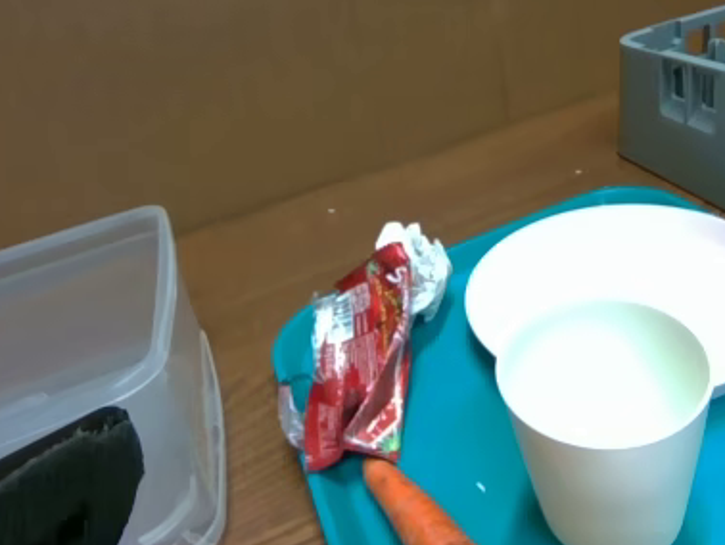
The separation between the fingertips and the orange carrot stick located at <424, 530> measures 18.4 centimeters.
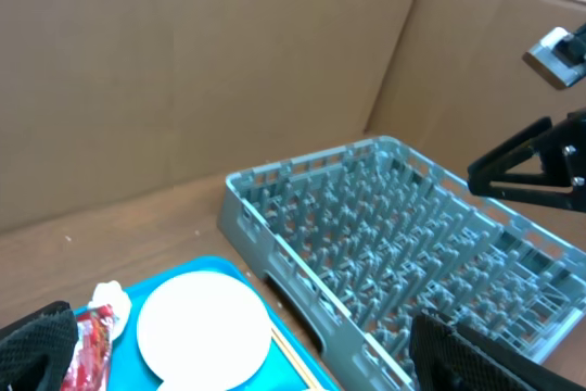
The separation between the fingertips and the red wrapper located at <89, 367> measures 42.4 centimeters.
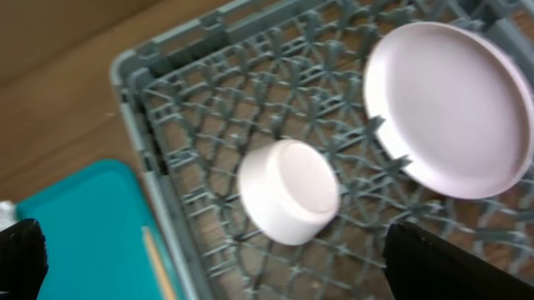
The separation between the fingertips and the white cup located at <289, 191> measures 28.8 centimeters.
